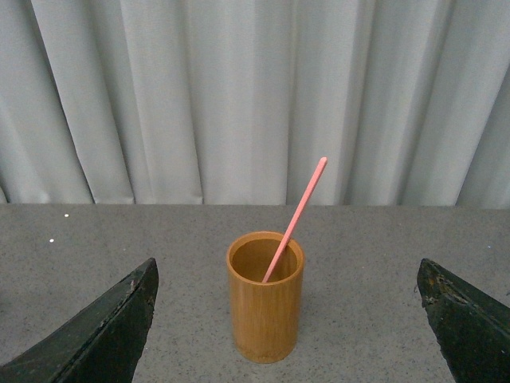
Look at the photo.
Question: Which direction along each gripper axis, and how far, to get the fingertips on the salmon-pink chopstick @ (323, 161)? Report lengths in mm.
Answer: Move 61 millimetres right, 64 millimetres down and 224 millimetres forward.

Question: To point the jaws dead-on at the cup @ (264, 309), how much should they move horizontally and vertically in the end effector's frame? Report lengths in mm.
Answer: The sideways and vertical offset from the gripper's axis to the cup @ (264, 309) is 1 millimetre right and 181 millimetres down.

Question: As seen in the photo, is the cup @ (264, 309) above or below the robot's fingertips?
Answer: In the photo, the cup @ (264, 309) is below the robot's fingertips.

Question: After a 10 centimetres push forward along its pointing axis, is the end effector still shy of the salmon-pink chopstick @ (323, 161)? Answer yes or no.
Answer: yes

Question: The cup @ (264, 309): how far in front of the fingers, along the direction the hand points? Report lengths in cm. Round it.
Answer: Around 14 centimetres to go.

